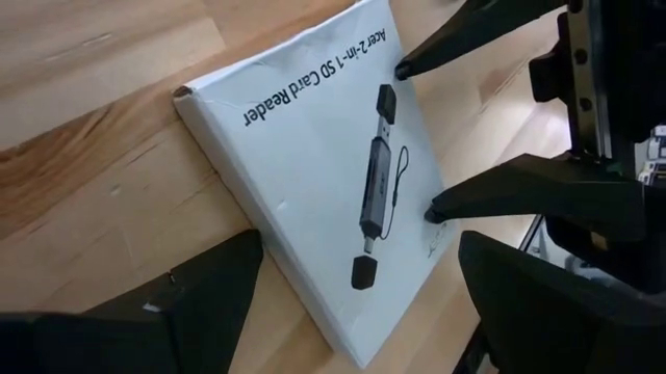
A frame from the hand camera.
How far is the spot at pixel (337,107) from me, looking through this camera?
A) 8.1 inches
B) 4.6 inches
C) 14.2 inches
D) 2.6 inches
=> B
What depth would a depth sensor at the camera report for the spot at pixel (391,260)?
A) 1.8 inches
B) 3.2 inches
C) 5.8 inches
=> C
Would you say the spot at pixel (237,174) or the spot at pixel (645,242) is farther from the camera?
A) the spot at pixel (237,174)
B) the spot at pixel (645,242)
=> B
